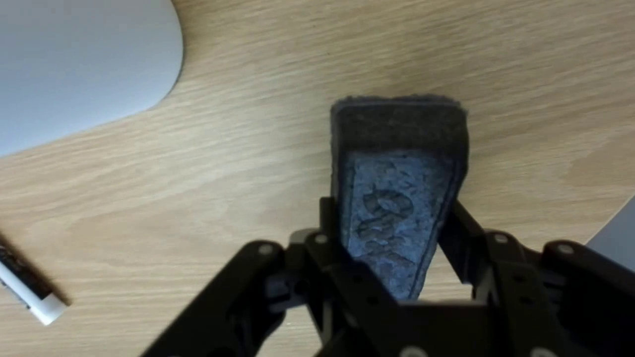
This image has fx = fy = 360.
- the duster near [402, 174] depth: 128 mm
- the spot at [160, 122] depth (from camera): 231 mm
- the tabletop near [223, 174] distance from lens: 238 mm
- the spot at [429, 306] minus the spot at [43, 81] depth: -37 mm
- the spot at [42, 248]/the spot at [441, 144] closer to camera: The spot at [441, 144]
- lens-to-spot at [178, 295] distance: 278 mm
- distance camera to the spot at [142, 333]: 297 mm
